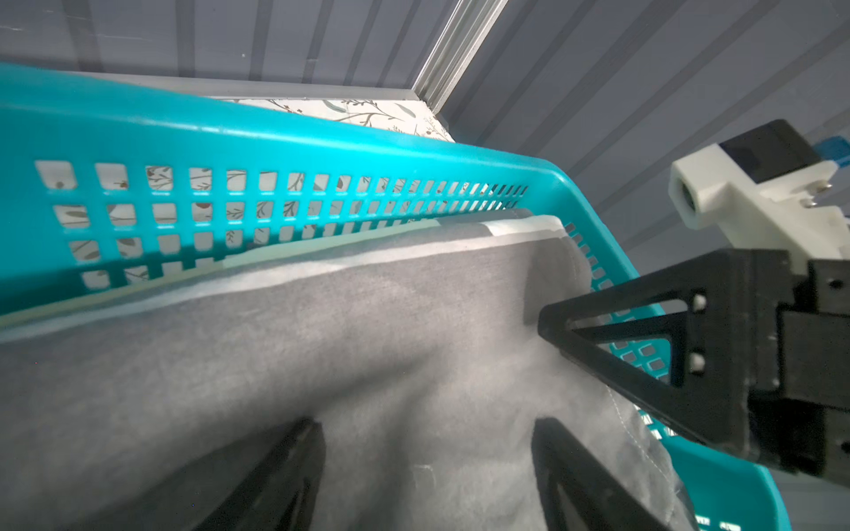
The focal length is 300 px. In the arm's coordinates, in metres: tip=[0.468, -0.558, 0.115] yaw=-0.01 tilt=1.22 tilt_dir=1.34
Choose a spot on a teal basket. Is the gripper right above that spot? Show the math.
Teal basket: pixel (148, 181)
Where the gripper would land: (399, 441)
Gap right in the image ≈ -0.100 m
Gap up in the image ≈ 0.059 m
Image right, in the arm's axes = (cos(yaw), sin(yaw)) = (cos(-0.01), sin(-0.01)) = (1.000, -0.010)
Image up, in the arm's axes = (-sin(yaw), cos(yaw)) = (0.010, 1.000)
Move = gap right · image right + gap up · image up = -0.100 · (1.000, -0.010) + 0.059 · (0.010, 1.000) = (-0.099, 0.060) m
New position = tip + move = (0.468, -0.558) + (-0.099, 0.060) = (0.369, -0.498) m
Distance to move = √((-0.099)² + 0.060²) = 0.116 m
Lined up (within 0.02 m)? 0.116 ≥ 0.02, so no
